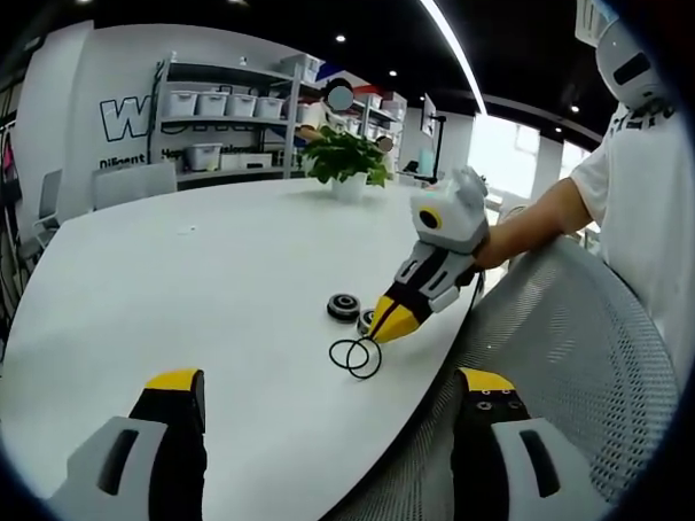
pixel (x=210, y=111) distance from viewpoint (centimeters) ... 164.2
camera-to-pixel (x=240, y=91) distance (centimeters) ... 219.6
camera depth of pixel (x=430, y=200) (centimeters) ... 22.0
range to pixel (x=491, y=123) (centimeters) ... 420.5
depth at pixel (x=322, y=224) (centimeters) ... 66.0
